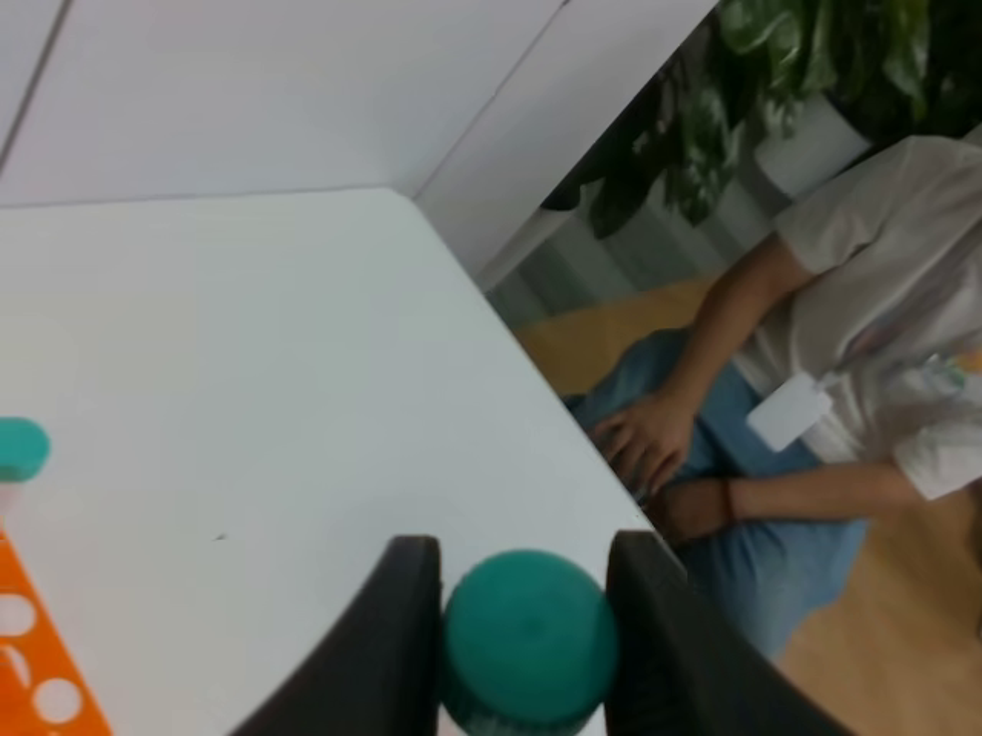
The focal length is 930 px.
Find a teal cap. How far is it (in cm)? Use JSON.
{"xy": [530, 641], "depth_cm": 10.2}
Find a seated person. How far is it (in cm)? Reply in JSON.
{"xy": [800, 416], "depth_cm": 120.7}
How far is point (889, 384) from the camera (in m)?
1.164
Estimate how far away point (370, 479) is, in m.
0.562
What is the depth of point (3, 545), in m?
0.399
